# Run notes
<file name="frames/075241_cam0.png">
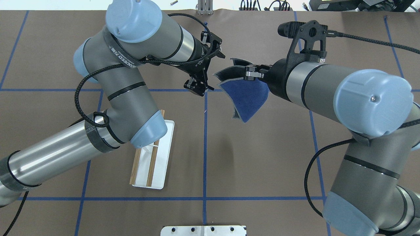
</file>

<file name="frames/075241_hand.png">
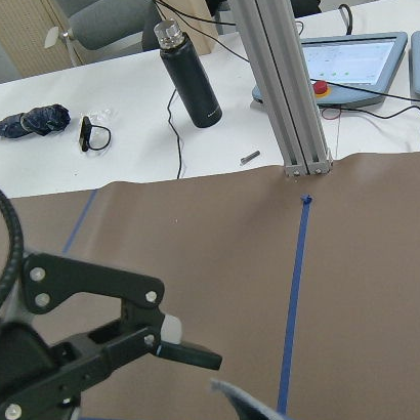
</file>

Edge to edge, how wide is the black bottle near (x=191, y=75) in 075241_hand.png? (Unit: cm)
Around 6.8 centimeters.

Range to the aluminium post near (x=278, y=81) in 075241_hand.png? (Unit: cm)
Around 58.2 centimeters.

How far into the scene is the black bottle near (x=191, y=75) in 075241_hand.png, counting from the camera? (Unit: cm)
Around 97.9 centimeters.

